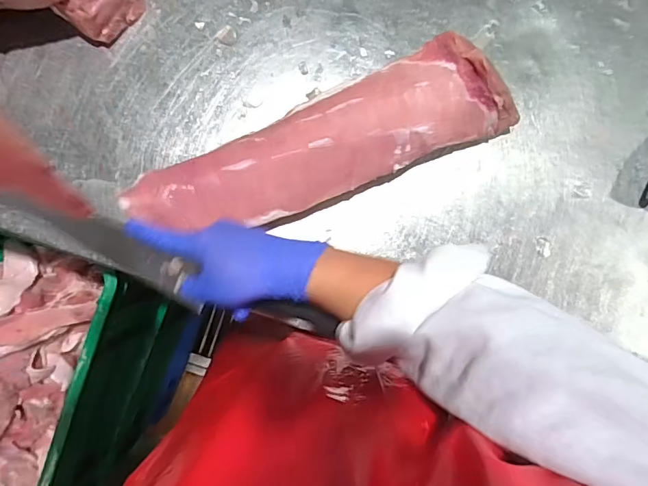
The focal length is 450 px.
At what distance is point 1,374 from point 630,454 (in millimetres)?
846

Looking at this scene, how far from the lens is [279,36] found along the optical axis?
1.806ft

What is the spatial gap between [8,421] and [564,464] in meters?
0.86

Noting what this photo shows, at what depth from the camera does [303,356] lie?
404 mm

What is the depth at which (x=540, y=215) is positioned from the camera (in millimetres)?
554

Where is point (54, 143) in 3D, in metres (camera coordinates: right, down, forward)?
(-0.316, -0.117, 0.528)

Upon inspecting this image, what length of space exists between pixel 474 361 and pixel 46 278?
78.0 centimetres

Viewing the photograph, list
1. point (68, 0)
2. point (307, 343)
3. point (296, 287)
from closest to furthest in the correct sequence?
point (296, 287), point (307, 343), point (68, 0)

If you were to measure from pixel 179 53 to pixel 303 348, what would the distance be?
383 millimetres

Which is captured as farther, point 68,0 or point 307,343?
point 68,0

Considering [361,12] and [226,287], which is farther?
[361,12]

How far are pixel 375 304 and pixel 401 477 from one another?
11.0 centimetres

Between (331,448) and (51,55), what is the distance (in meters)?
0.55

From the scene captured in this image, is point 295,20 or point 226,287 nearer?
point 226,287

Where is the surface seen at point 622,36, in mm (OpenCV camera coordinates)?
(377, -261, 571)

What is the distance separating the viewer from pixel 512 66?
562 millimetres

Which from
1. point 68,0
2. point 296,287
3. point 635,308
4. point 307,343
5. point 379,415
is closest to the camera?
point 379,415

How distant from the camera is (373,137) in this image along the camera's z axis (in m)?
0.49

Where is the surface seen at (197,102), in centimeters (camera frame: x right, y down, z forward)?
(-15.2, -16.9, 54.2)

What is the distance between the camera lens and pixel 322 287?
0.35 m

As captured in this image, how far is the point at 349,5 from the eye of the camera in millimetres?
556

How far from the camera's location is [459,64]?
0.50 meters

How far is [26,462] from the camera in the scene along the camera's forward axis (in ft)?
2.66
